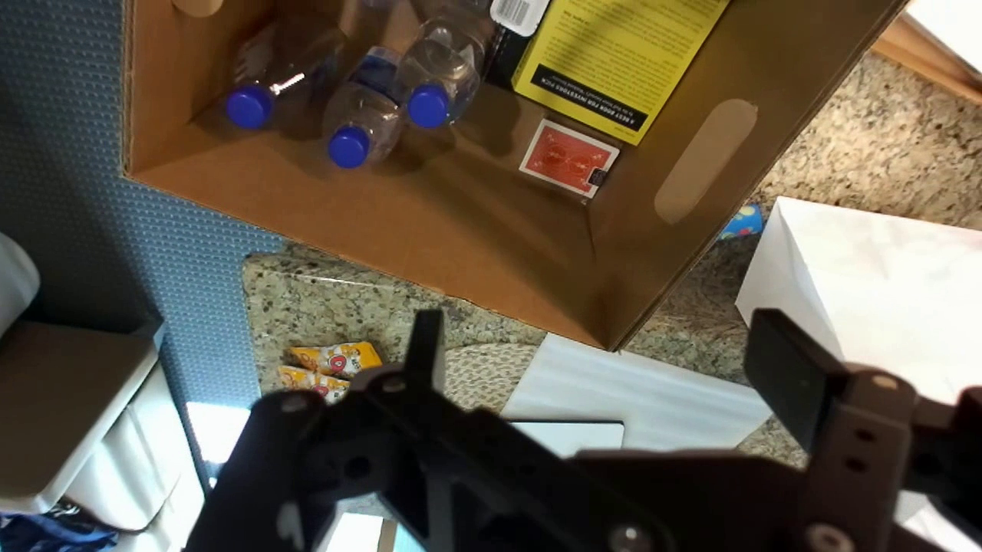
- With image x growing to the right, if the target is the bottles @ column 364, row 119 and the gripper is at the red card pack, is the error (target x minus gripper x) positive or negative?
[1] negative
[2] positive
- 1
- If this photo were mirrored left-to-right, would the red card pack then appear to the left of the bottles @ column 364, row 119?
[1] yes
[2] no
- 1
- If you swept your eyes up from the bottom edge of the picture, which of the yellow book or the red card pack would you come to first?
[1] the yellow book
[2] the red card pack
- 2
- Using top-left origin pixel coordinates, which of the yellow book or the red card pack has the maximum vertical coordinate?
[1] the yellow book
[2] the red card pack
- 2
